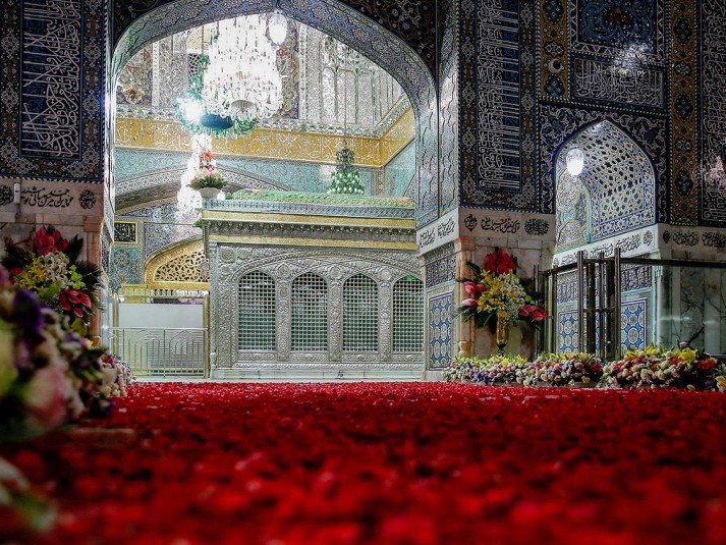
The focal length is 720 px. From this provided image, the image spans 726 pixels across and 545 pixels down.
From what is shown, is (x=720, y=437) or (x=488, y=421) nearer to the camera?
(x=720, y=437)

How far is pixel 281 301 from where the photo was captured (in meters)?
10.5

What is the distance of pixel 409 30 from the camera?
8.06m

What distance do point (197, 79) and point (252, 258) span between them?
13.4 ft

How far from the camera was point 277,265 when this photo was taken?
1060 cm

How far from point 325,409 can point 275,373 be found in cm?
731

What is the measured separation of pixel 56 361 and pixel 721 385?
4.69 meters

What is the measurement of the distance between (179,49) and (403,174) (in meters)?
5.11

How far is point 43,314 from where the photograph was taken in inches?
74.7

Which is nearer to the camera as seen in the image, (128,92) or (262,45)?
(262,45)

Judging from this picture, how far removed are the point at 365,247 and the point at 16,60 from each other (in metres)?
5.71

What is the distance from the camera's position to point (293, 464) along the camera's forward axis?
149 centimetres

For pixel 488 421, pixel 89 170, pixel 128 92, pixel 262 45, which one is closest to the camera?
pixel 488 421

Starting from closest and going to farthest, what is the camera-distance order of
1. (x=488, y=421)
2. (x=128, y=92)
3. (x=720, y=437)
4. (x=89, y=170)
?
(x=720, y=437), (x=488, y=421), (x=89, y=170), (x=128, y=92)

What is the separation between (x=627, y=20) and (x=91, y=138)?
5881mm

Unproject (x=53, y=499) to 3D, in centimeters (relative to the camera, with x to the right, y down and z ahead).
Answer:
(-49, 36, 112)

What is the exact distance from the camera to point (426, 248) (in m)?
8.46

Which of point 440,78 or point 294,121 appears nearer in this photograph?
point 440,78

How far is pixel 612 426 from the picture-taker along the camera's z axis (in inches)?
92.8

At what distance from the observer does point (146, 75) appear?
13730 millimetres

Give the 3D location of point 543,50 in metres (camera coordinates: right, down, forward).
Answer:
(1.94, -2.39, 7.76)

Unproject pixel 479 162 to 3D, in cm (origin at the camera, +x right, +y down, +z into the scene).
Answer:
(121, -115, 751)

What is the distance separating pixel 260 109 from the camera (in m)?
9.80
